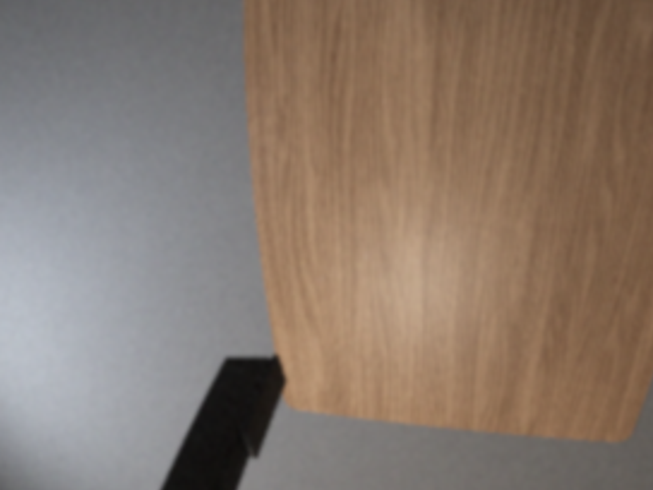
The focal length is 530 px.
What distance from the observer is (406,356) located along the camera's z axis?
13.40 inches

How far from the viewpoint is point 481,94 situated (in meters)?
0.257

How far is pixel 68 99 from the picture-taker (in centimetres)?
33.4

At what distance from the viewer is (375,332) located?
33.9 centimetres

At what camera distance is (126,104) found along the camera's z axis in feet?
1.059

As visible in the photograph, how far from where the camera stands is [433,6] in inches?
9.70

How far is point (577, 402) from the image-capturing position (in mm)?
317

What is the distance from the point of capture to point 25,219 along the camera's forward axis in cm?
39.4
